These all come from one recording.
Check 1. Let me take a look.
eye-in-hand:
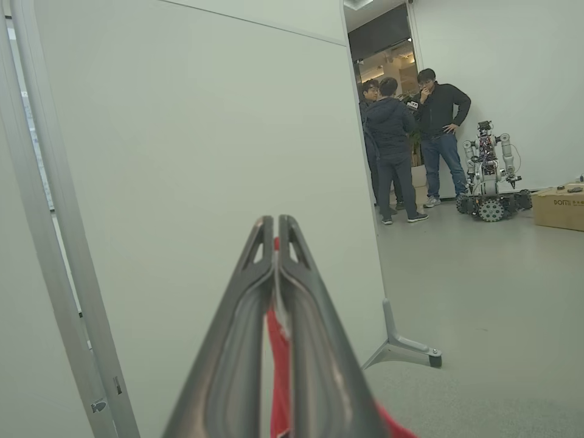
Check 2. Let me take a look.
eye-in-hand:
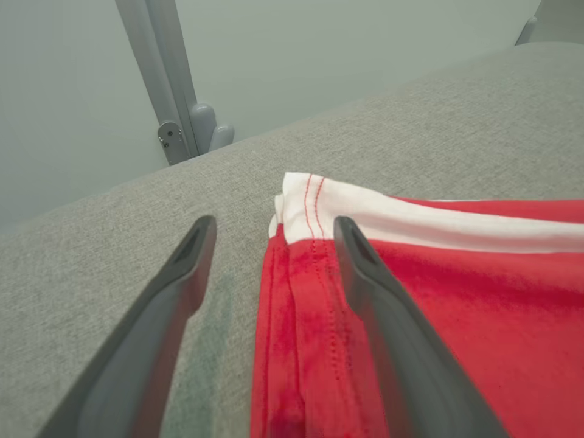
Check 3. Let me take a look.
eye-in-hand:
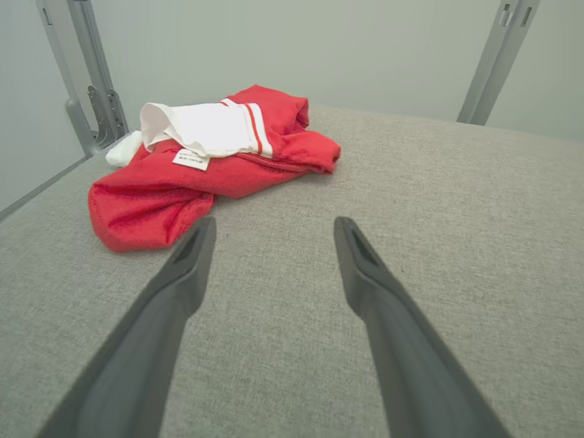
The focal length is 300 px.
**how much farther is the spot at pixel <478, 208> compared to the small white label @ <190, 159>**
1.6 in

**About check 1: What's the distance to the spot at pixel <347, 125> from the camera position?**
43.6 in

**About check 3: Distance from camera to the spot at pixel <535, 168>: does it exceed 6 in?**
yes

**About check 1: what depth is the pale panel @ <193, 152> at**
25.8 in

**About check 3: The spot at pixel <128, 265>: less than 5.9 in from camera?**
no

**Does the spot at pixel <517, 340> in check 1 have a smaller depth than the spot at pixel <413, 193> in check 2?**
no

